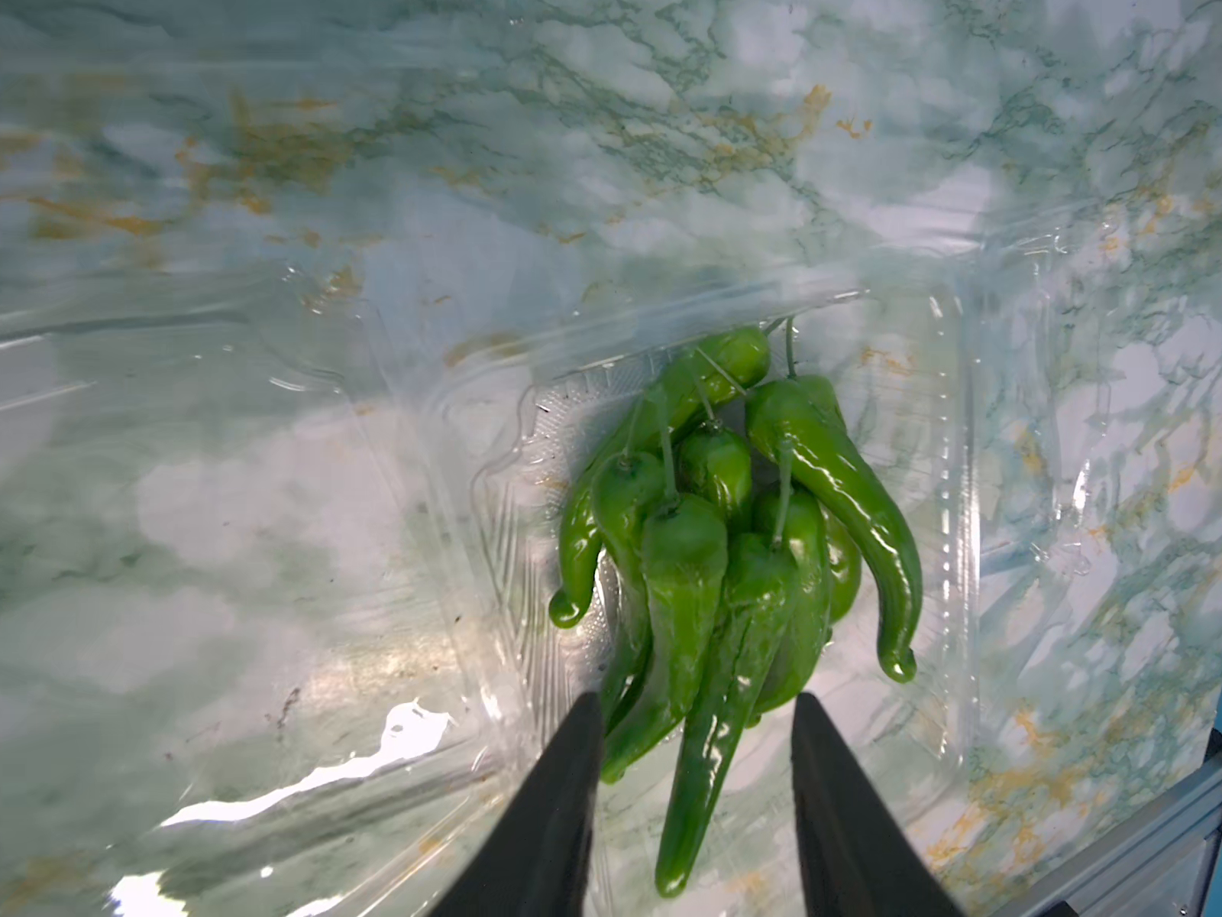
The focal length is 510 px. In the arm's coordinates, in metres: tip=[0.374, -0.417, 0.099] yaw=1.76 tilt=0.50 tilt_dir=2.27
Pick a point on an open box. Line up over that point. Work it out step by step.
Open box: at (960, 477)
Where the gripper would land: (588, 563)
Offset right in the image ≈ 0.167 m
Offset up in the image ≈ 0.000 m
Image right, in the arm's axes = (cos(yaw), sin(yaw)) = (cos(1.76), sin(1.76)) = (-0.188, 0.982)
Image up, in the arm's axes = (-sin(yaw), cos(yaw)) = (-0.982, -0.188)
Move = offset right · image right + offset up · image up = 0.167 · (-0.188, 0.982) + 0.000 · (-0.982, -0.188) = (-0.031, 0.164) m
Target = tip + move = (0.374, -0.417) + (-0.031, 0.164) = (0.343, -0.253) m
Distance to move = √((-0.031)² + 0.164²) = 0.167 m
Lined up before moving (within 0.02 m)? 0.167 ≥ 0.02, so no
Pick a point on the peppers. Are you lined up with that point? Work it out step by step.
Peppers: at (716, 555)
Where the gripper would land: (588, 563)
Offset right in the image ≈ 0.025 m
Offset up in the image ≈ 0.012 m
Image right, in the arm's axes = (cos(yaw), sin(yaw)) = (cos(1.76), sin(1.76)) = (-0.188, 0.982)
Image up, in the arm's axes = (-sin(yaw), cos(yaw)) = (-0.982, -0.188)
Move = offset right · image right + offset up · image up = 0.025 · (-0.188, 0.982) + 0.012 · (-0.982, -0.188) = (-0.016, 0.022) m
Target = tip + move = (0.374, -0.417) + (-0.016, 0.022) = (0.358, -0.395) m
Distance to move = √((-0.016)² + 0.022²) = 0.027 m
Lined up (within 0.02 m)? 0.027 ≥ 0.02, so no
